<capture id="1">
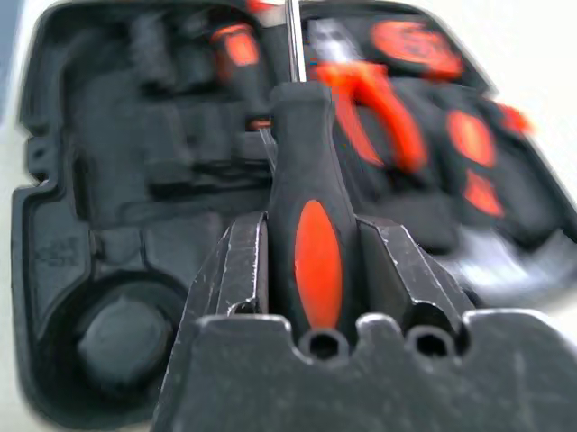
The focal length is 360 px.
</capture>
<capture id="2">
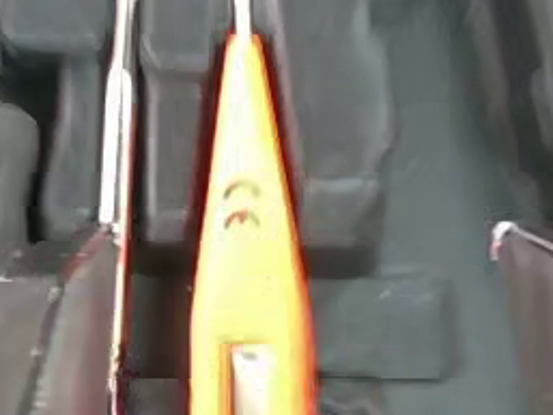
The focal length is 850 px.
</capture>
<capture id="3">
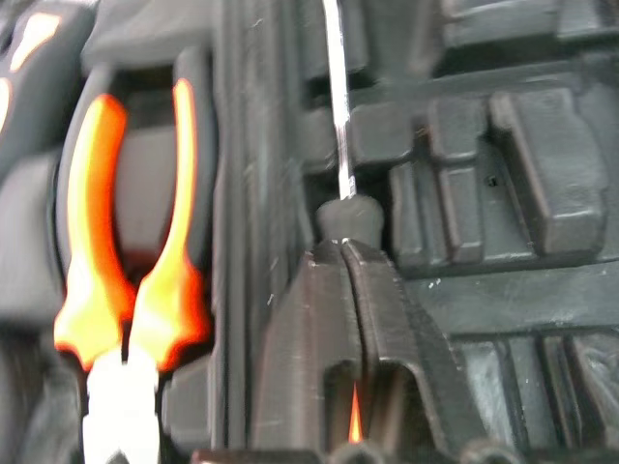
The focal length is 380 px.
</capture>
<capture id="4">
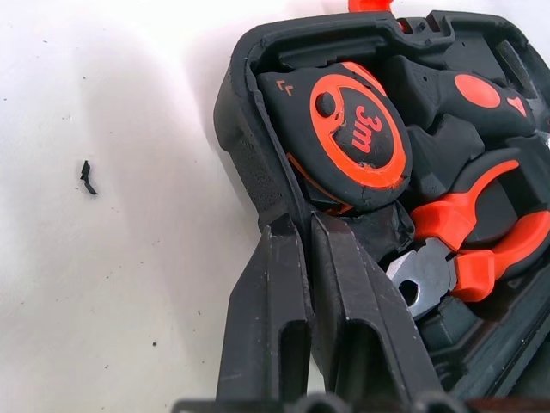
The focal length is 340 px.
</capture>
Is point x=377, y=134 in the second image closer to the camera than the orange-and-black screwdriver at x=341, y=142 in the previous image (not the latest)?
no

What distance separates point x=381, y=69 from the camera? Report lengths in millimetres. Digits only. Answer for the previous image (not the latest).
132

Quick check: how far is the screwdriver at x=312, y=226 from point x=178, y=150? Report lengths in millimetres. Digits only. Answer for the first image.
124

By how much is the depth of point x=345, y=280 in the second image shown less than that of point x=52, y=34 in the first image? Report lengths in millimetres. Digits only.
56

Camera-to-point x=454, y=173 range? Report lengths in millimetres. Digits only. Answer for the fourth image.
140

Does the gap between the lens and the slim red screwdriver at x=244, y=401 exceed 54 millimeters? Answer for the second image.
yes

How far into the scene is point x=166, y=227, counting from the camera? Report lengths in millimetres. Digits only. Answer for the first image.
163

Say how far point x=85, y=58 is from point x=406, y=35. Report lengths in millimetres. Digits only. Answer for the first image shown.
219

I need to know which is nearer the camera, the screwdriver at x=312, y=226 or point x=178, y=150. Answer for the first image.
screwdriver at x=312, y=226

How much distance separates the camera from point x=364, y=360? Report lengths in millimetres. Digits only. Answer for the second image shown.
146

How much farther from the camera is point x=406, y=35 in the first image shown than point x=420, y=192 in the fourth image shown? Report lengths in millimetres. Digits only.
130

